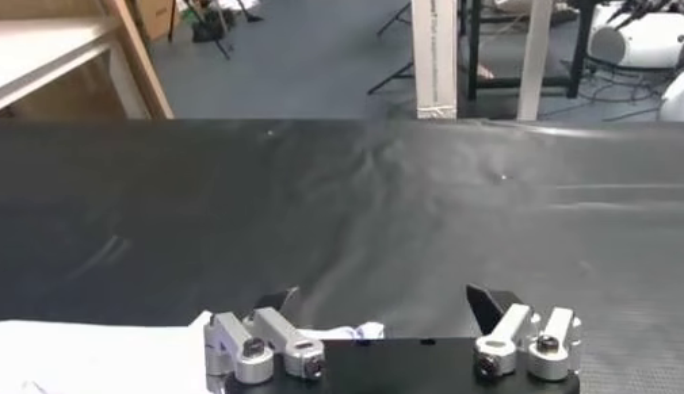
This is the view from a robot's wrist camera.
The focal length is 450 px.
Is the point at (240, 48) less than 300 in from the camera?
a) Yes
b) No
a)
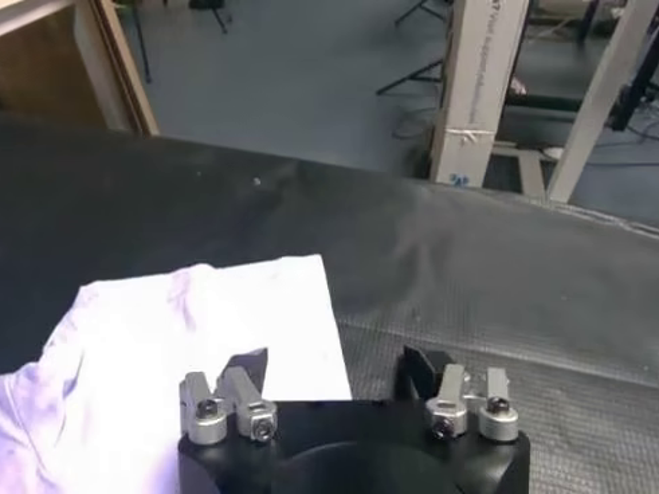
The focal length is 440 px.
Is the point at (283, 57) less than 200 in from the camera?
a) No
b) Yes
b)
